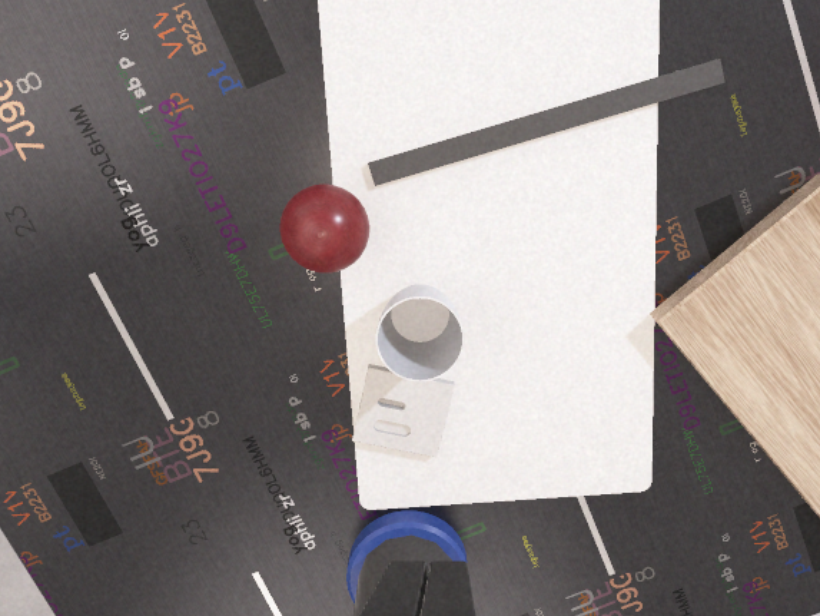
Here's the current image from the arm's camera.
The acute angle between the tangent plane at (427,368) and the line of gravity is 2°.
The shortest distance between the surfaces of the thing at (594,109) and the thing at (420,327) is 7.0 centimetres.
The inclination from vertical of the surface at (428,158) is 90°.
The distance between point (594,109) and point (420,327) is 18.8 centimetres.
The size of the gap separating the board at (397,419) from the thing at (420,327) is 2.3 centimetres.
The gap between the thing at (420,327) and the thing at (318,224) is 3.3 centimetres.
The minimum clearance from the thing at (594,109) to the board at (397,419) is 12.5 centimetres.
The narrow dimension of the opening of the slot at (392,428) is 0.9 centimetres.
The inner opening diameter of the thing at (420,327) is 5.2 centimetres.
